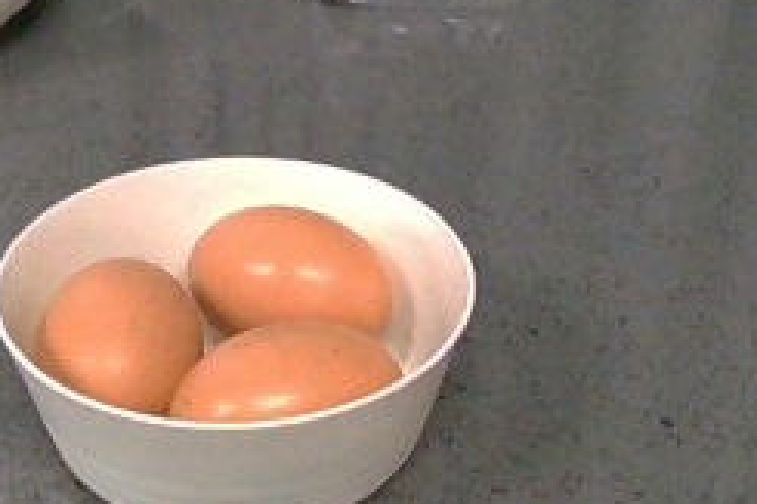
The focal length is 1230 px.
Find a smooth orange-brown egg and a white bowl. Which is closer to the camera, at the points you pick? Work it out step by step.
Smooth orange-brown egg: at (264, 264), depth ≈ 32.6 cm
White bowl: at (190, 477), depth ≈ 27.2 cm
Comparison: 27.2 < 32.6
Answer: white bowl
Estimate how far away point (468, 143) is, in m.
0.472
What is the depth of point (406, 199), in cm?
33.6
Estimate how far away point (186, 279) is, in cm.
34.7
